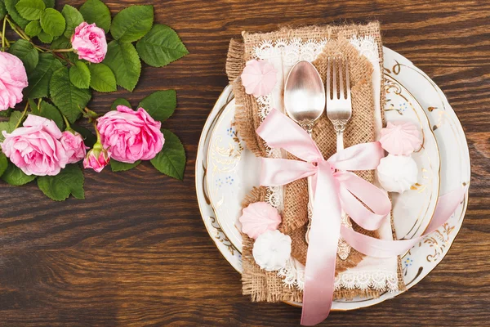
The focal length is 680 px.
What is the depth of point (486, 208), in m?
0.683
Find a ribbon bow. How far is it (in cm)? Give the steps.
Location: (325, 200)
Opposite edges: (289, 118), (327, 315)
Size in pixels = √((327 − 289)² + (315 − 118)²) = 201 px
Physical size ≈ 18.5 cm
Depth = focal length × physical size ÷ size in pixels = 680 × 18.5 ÷ 201 = 62.6 cm
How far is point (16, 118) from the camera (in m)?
0.693
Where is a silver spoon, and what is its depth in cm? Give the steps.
Location: (304, 106)
Opposite edges: (302, 62), (307, 242)
Size in pixels = √((307 − 302)² + (242 − 62)²) = 180 px
Physical size ≈ 17.1 cm
Depth = focal length × physical size ÷ size in pixels = 680 × 17.1 ÷ 180 = 64.6 cm
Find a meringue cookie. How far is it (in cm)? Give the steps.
Location: (272, 250)
Opposite edges: (262, 268), (281, 233)
Size in pixels = √((281 − 262)² + (268 − 233)²) = 40 px
Physical size ≈ 3.7 cm
Depth = focal length × physical size ÷ size in pixels = 680 × 3.7 ÷ 40 = 62.9 cm
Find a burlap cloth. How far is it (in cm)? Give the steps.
Location: (322, 137)
Opposite edges: (285, 299), (319, 27)
Size in pixels = √((319 − 285)² + (299 − 27)²) = 274 px
Physical size ≈ 26.2 cm
Depth = focal length × physical size ÷ size in pixels = 680 × 26.2 ÷ 274 = 65.0 cm
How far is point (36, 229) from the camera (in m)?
0.711
